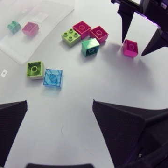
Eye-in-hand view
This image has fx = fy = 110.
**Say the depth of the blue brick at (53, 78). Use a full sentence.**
From the lens, the blue brick at (53, 78) is about 18.7 cm away.

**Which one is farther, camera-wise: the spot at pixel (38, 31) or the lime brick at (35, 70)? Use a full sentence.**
Of the spot at pixel (38, 31) and the lime brick at (35, 70), the one sitting further away is the spot at pixel (38, 31).

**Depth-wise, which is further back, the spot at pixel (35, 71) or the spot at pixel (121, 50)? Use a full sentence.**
Of the spot at pixel (35, 71) and the spot at pixel (121, 50), the one farther from the camera is the spot at pixel (121, 50).

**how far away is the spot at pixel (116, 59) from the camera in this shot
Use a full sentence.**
The camera is separated from the spot at pixel (116, 59) by 22.8 cm.

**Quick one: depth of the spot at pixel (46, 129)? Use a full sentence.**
The spot at pixel (46, 129) sits 18.4 cm from the camera.

